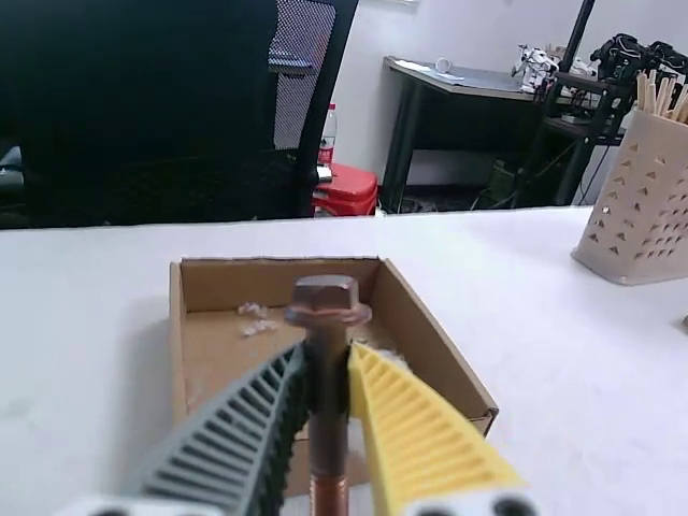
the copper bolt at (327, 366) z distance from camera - 11.7 cm
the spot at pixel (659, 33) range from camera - 252.9 cm
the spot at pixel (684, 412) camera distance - 32.4 cm
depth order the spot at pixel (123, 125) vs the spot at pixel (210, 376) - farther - the spot at pixel (123, 125)
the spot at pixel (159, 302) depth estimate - 34.9 cm
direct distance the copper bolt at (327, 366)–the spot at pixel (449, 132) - 227.3 cm
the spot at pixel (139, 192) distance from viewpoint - 72.7 cm
